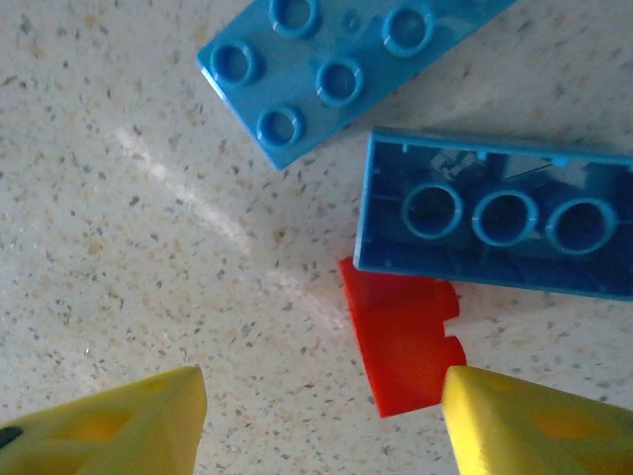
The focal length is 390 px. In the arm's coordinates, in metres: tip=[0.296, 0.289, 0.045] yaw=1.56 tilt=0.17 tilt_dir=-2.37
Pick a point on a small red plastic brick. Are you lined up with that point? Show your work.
Small red plastic brick: pixel (406, 341)
Going straight down, the gripper lands at: (335, 313)
Error right in the picture ≈ 0.019 m
Error up in the picture ≈ 0.011 m, after correcting for the viewing angle (in raw pixels, the point is below the landing spot)
Picture right, in the arm's axes = (cos(yaw), sin(yaw)) = (cos(1.56), sin(1.56)) = (0.011, 1.000)
Picture up, in the arm's axes = (-sin(yaw), cos(yaw)) = (-1.000, 0.011)
Move = error right · picture right + error up · picture up = 0.019 · (0.011, 1.000) + 0.011 · (-1.000, 0.011) = (-0.011, 0.019) m
Goal = tip + move = (0.296, 0.289) + (-0.011, 0.019) = (0.285, 0.308) m
Length of the move = √((-0.011)² + 0.019²) = 0.022 m
Lined up (within 0.02 m)? 0.022 ≥ 0.02, so no
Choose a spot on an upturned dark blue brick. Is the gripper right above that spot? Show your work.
Upturned dark blue brick: pixel (495, 213)
Going straight down, the gripper lands at: (335, 313)
Error right in the picture ≈ 0.040 m
Error up in the picture ≈ 0.039 m
Picture right, in the arm's axes = (cos(yaw), sin(yaw)) = (cos(1.56), sin(1.56)) = (0.011, 1.000)
Picture up, in the arm's axes = (-sin(yaw), cos(yaw)) = (-1.000, 0.011)
Move = error right · picture right + error up · picture up = 0.040 · (0.011, 1.000) + 0.039 · (-1.000, 0.011) = (-0.039, 0.040) m
Goal = tip + move = (0.296, 0.289) + (-0.039, 0.040) = (0.257, 0.329) m
Length of the move = √((-0.039)² + 0.040²) = 0.056 m
Lined up (within 0.02 m)? 0.056 ≥ 0.02, so no
